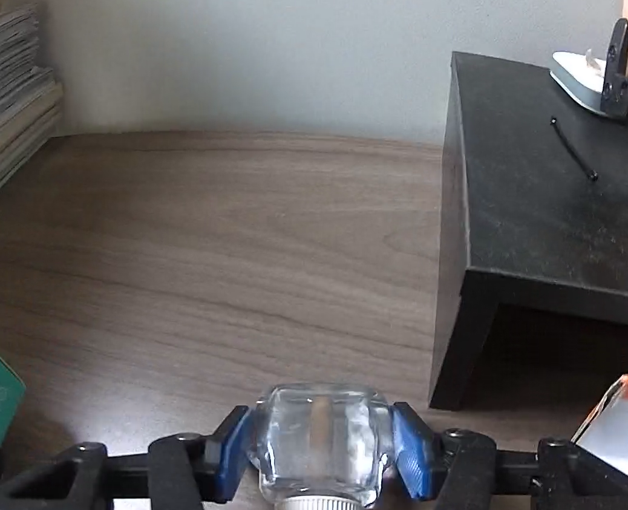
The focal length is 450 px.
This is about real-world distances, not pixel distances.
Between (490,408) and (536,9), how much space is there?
0.24 m

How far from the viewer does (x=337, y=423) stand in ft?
0.39

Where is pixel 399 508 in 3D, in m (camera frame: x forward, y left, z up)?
(0.136, -0.029, -0.086)

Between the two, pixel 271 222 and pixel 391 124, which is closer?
pixel 271 222

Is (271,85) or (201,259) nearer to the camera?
(201,259)

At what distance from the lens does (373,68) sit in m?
0.30

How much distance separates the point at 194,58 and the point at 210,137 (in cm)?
6.6

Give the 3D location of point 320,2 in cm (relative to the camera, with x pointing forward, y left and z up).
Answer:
(27.4, -0.4, 17.3)

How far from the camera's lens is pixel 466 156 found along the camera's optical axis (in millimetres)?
155

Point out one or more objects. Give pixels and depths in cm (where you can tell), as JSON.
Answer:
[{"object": "black riser", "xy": [587, 221], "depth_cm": 12.8}, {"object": "clear glass bottle", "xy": [318, 446]}]

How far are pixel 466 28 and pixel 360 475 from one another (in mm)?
271

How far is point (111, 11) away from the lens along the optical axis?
303 millimetres

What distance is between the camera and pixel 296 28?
0.29 meters

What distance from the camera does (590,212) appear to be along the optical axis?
131 mm

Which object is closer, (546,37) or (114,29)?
(546,37)

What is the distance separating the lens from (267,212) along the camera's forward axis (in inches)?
10.32

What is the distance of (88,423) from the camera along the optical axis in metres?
0.17
